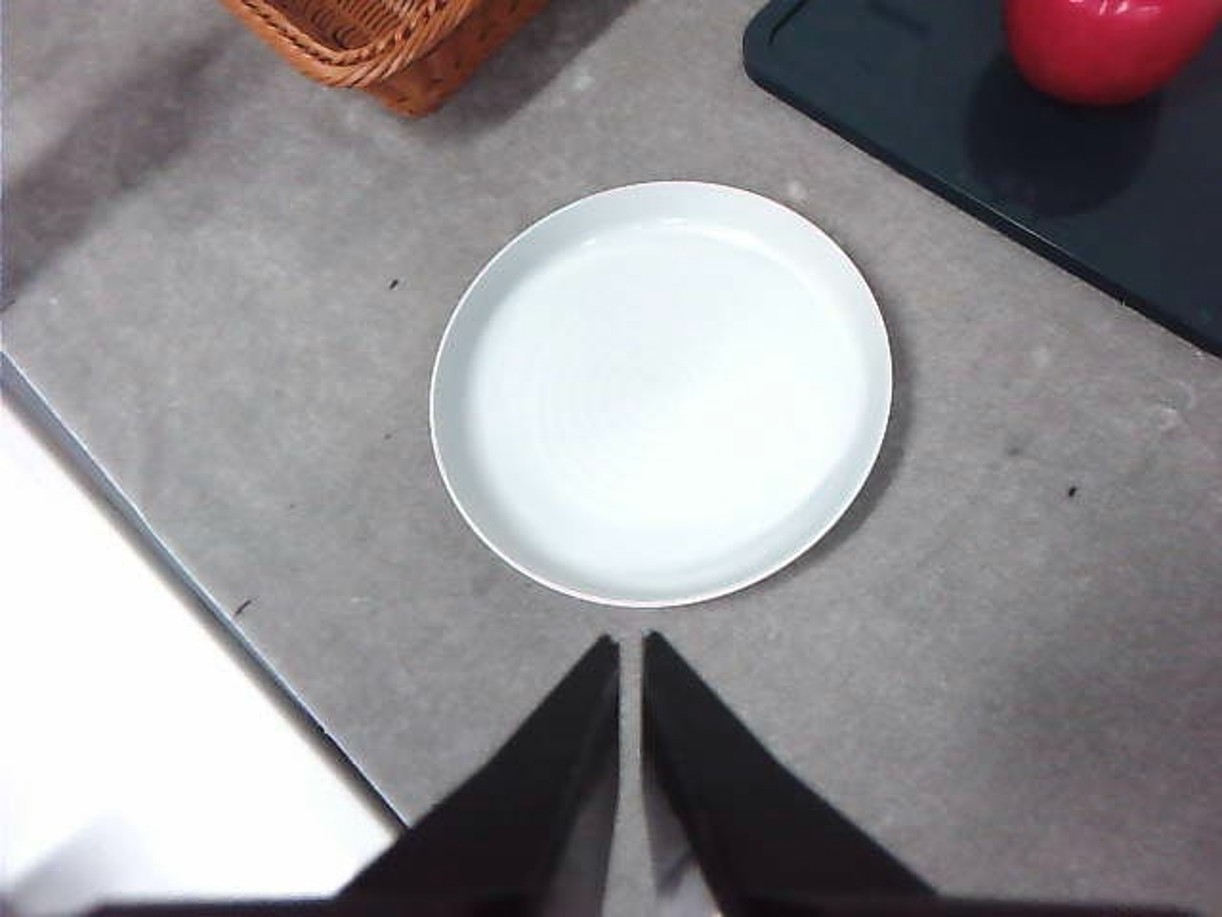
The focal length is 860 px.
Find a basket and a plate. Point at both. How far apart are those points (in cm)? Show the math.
Basket: at (409, 52), depth ≈ 37.6 cm
Plate: at (659, 405), depth ≈ 35.6 cm
Gap in the image plane ≈ 18.8 cm
Depth gap = 37.6 - 35.6 = 2.0 cm
Straight-line distance = √(gap in the image plane² + depth gap²) = √(18.8² + 2.0²) = 18.9 cm
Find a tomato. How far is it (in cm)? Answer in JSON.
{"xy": [1093, 52], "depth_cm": 32.3}
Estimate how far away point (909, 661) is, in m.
0.31
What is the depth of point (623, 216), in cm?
38.4
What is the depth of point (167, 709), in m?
0.35
